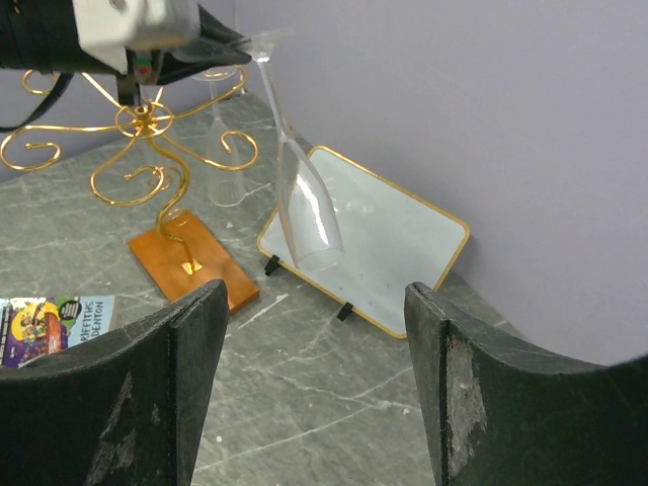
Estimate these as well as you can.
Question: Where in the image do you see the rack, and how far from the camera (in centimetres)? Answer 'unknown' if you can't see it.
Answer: (142, 122), 40.8 cm

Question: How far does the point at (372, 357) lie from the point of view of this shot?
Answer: 62.3 cm.

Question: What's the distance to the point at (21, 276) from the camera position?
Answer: 62.7 cm.

